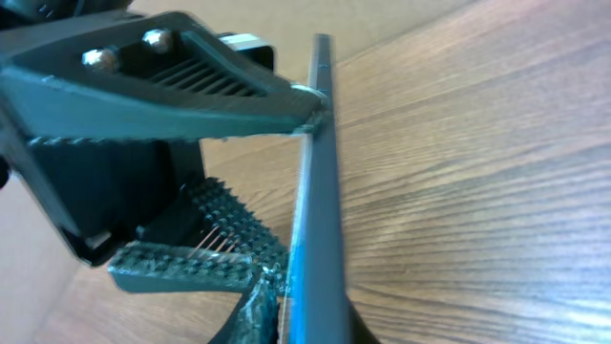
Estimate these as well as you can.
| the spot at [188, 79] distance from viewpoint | 91 mm. |
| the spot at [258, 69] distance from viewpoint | 94 mm. |
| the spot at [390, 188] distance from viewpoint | 314 mm. |
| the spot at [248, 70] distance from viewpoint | 93 mm. |
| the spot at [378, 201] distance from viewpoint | 315 mm. |
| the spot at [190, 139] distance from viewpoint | 79 mm. |
